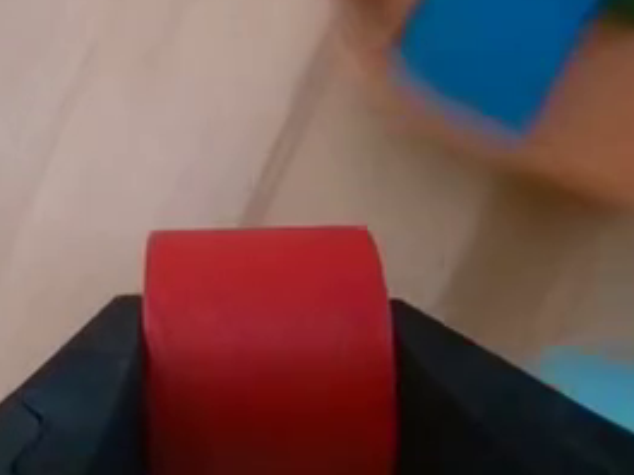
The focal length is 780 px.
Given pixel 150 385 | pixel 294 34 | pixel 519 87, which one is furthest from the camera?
pixel 294 34

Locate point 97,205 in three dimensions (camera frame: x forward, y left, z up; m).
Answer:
(0.175, 0.051, 0.007)

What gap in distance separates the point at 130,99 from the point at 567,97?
0.320 feet

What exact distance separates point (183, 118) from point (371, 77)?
0.04m

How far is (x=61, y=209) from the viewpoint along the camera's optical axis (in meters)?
0.17

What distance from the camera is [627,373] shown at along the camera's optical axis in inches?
6.89

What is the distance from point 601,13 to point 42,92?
0.417ft

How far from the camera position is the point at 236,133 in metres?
0.18

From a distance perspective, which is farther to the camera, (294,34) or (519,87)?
(294,34)

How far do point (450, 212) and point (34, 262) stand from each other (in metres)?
0.10

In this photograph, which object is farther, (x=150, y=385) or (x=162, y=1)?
(x=162, y=1)

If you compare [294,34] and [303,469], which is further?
[294,34]

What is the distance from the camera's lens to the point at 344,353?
9.2cm

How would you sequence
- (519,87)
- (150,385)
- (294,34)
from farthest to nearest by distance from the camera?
(294,34)
(519,87)
(150,385)

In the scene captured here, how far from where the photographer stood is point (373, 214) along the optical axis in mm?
181

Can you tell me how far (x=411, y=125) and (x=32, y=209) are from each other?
0.09 meters

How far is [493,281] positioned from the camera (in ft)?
0.60

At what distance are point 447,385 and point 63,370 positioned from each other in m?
0.04

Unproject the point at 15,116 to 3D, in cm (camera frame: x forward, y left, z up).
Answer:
(17.3, 7.0, 2.8)

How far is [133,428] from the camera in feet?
0.27

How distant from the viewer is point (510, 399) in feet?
0.26

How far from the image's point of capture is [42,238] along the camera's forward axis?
0.570 feet

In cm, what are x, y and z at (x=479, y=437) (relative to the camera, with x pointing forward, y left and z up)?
(7.4, -1.4, -1.8)
